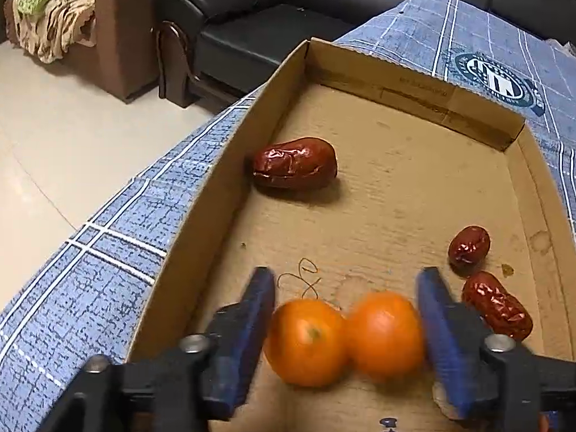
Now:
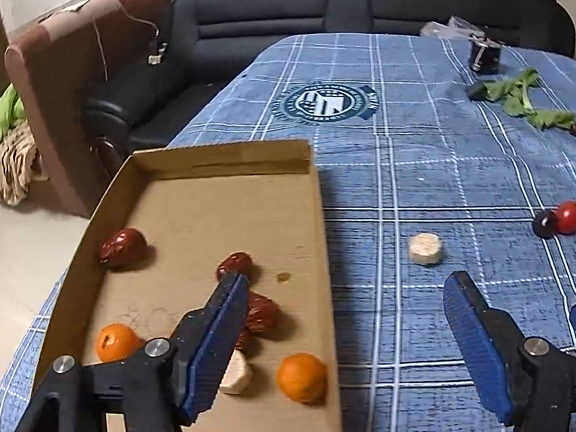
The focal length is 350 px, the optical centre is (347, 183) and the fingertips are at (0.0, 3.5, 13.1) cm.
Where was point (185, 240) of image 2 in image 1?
[378, 182]
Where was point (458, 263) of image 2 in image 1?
out of view
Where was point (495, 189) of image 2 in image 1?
out of view
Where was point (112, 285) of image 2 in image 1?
[263, 215]
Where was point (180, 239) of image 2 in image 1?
[370, 178]
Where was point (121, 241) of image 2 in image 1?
[301, 155]
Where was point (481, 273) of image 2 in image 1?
out of view
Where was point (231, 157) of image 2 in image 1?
[434, 97]
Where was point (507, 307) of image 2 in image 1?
out of view
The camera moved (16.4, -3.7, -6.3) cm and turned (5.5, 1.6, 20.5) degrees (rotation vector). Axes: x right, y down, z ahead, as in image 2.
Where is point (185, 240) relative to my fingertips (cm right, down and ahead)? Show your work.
Same point in image 1: (378, 182)
Lens distortion: too large to triangulate
Depth by eye ~ 28.8 cm
Right of the camera ~ -14.6 cm
Down from the camera ~ 5.1 cm
From the fingertips = (right, down, depth) - fingertips = (-14.6, 5.1, 28.8) - (0.0, 3.5, 13.1) = (-14.6, 1.6, 15.7) cm
If I closed now, would that point be between the fingertips? no
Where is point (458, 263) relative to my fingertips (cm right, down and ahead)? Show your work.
Same point in image 1: out of view, so can't triangulate
Depth by eye ~ 27.9 cm
Right of the camera ~ 9.4 cm
Down from the camera ~ 6.7 cm
From the fingertips = (right, down, depth) - fingertips = (9.4, 6.7, 27.9) - (0.0, 3.5, 13.1) = (9.4, 3.2, 14.8) cm
If I closed now, would that point be between the fingertips? no
